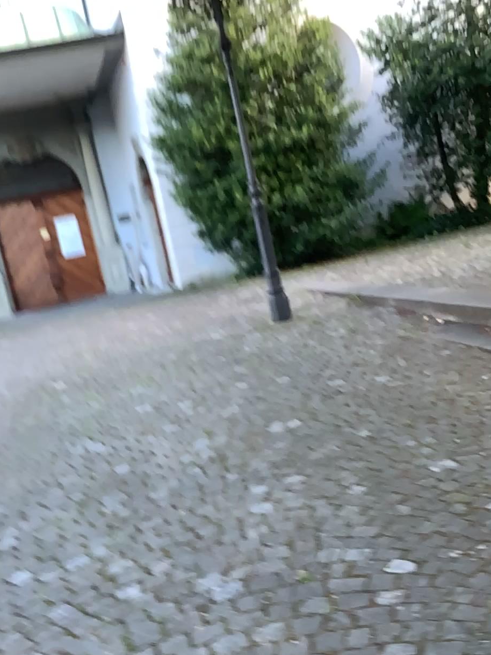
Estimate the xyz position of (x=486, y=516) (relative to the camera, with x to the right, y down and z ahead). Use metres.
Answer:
(0.83, 0.66, 2.95)

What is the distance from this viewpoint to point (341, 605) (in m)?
2.53

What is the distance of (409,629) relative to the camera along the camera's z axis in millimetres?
2323

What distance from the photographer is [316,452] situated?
394cm

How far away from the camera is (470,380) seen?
4.65m

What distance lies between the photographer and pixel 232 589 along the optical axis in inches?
109

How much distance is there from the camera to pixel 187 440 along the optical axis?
4470 mm

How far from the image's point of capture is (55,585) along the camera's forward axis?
3.05m

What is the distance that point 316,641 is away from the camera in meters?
2.36

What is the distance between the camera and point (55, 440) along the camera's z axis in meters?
4.97
